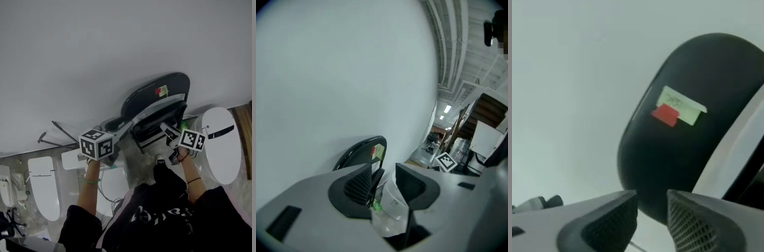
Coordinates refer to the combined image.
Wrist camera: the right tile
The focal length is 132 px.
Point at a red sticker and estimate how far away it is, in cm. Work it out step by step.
Position in the image: (667, 114)
Endpoints: (656, 108), (677, 121)
Apparent size = sqrt((677 - 656)^2 + (121 - 108)^2) = 25 px
Real size: about 4.7 cm
Distance = focal length * real size / apparent size = 132 * 4.7 / 25 = 24.8 cm
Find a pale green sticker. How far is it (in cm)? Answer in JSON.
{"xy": [683, 105], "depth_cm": 25.2}
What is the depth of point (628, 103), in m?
0.337
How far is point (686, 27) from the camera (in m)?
0.252
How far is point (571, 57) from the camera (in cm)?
30.6
